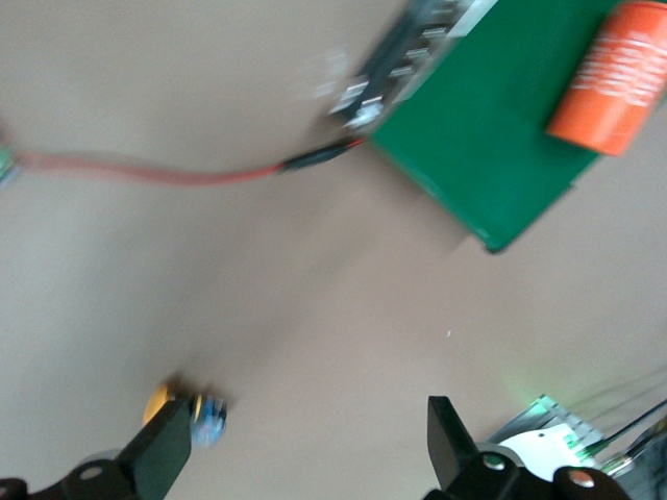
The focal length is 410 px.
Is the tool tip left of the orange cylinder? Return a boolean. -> True
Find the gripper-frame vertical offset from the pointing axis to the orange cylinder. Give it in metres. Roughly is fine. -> up 0.16
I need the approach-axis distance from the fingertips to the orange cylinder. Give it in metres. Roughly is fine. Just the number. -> 0.10
